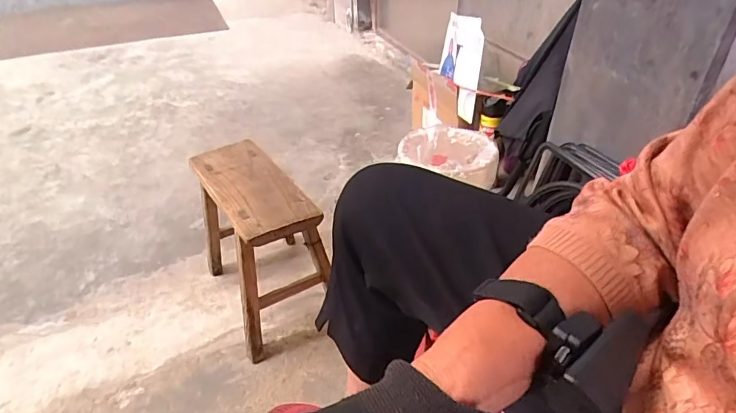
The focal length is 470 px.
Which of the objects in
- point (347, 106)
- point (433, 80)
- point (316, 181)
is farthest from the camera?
point (347, 106)

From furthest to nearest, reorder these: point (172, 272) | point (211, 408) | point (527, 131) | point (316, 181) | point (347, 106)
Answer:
point (347, 106) > point (316, 181) > point (172, 272) > point (527, 131) > point (211, 408)

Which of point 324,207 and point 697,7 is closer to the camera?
point 697,7

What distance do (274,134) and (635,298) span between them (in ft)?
4.688

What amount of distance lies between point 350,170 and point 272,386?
73.3cm

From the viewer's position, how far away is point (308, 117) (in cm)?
160.4

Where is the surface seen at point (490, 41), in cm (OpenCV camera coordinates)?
(31.8, -42.7, 121.3)

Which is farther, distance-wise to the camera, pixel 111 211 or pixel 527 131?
pixel 111 211

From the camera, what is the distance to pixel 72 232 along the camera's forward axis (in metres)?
1.259

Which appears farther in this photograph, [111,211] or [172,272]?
[111,211]

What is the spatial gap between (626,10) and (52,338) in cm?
122.2

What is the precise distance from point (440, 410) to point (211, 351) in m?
0.808

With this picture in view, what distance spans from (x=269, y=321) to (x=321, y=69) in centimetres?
118.1

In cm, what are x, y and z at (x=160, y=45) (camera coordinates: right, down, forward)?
(-94.0, -73.2, 215.5)

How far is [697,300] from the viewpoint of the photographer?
238 mm

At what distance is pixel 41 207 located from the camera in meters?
1.336

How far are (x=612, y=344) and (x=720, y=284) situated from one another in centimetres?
6.3

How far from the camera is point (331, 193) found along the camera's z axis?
1357 mm

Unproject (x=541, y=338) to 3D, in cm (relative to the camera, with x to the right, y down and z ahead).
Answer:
(10.0, 7.6, 27.0)

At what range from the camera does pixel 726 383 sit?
212 millimetres

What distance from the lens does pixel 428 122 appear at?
1.391 metres

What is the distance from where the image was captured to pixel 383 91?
5.605ft

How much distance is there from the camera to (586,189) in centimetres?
34.5
